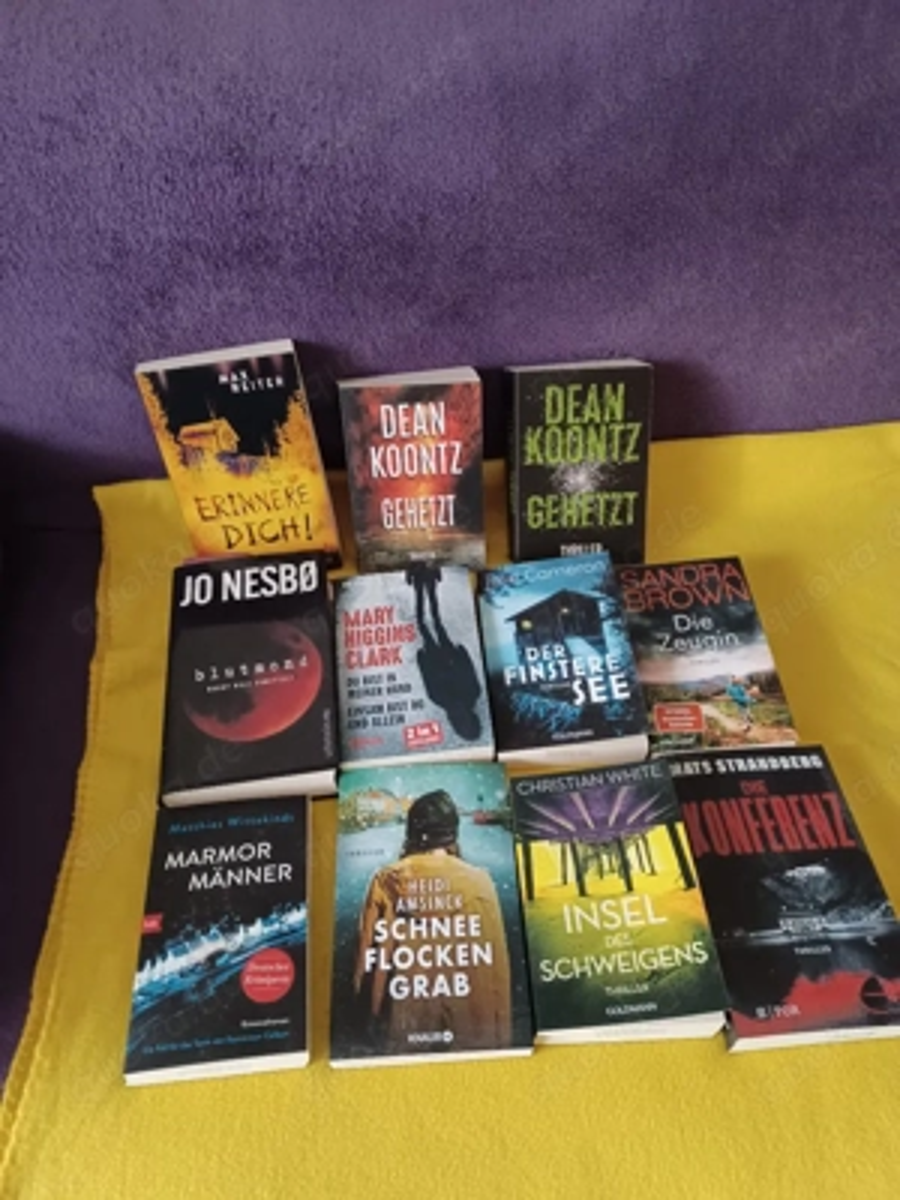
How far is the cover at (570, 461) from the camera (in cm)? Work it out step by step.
Endpoints: (577, 362), (577, 553)
Actual size ≈ 17.3 cm
Apparent size = 553 - 362 = 191 px
Focal length ≈ 870 px
Distance = focal length × actual size / apparent size = 870 × 17.3 / 191 = 78.8 cm
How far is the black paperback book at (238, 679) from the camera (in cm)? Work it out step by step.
Endpoints: (249, 556), (249, 798)
Actual size ≈ 20.4 cm
Apparent size = 798 - 556 = 242 px
Distance = focal length × actual size / apparent size = 870 × 20.4 / 242 = 73.3 cm
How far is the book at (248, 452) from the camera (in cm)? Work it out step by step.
Endpoints: (212, 351), (261, 554)
Actual size ≈ 18.0 cm
Apparent size = √((261 - 212)² + (554 - 351)²) = 209 px
Distance = focal length × actual size / apparent size = 870 × 18.0 / 209 = 74.9 cm
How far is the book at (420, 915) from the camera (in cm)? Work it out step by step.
Endpoints: (432, 763), (432, 1059)
Actual size ≈ 20.8 cm
Apparent size = 1059 - 763 = 296 px
Distance = focal length × actual size / apparent size = 870 × 20.8 / 296 = 61.1 cm
